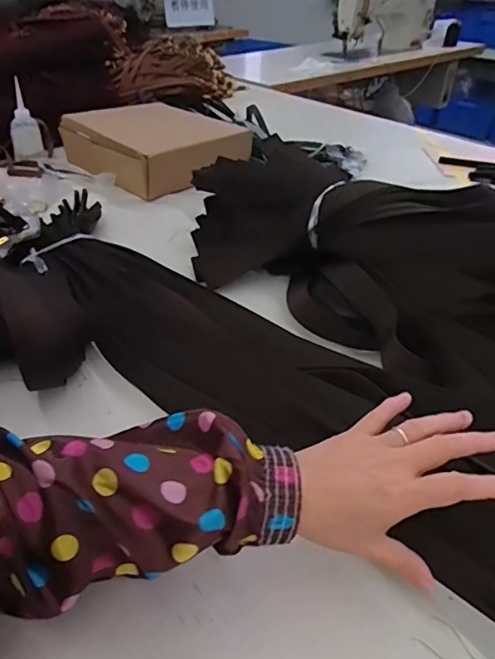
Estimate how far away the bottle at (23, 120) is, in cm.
106.2
